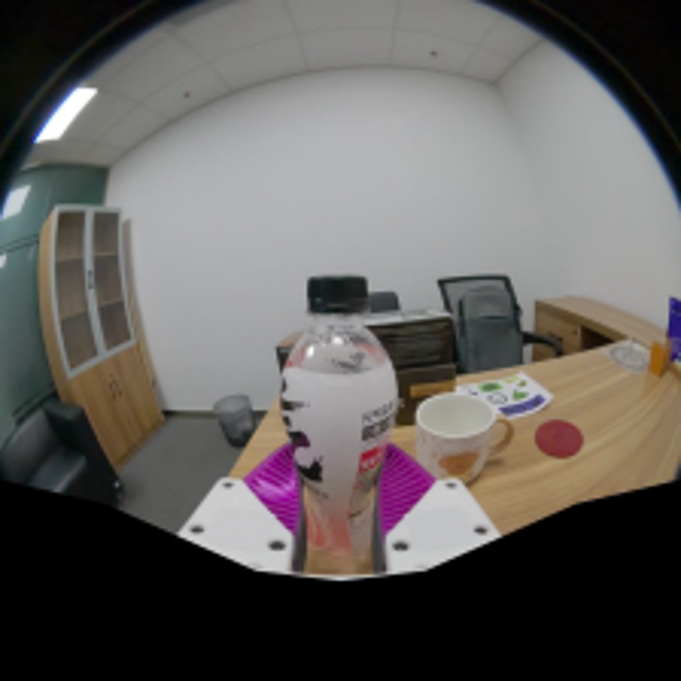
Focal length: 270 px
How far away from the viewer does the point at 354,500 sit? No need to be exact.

About 114 millimetres from the camera.

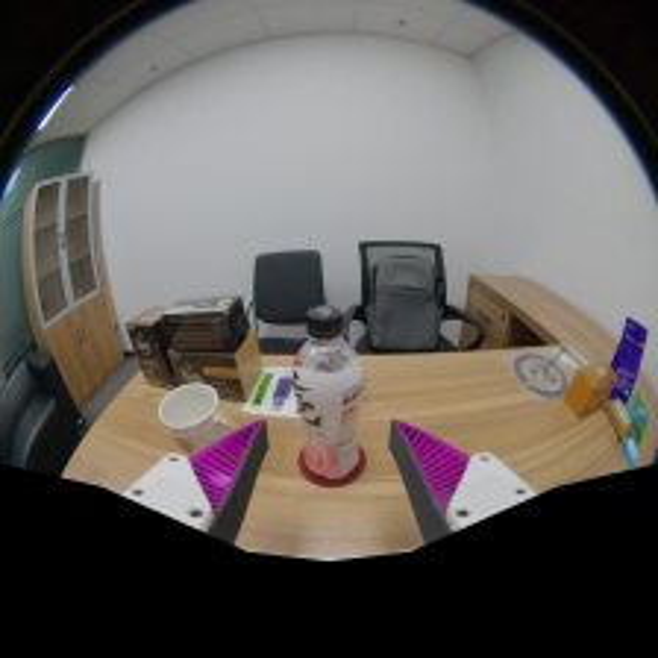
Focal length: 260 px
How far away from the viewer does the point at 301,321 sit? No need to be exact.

About 1371 millimetres from the camera.

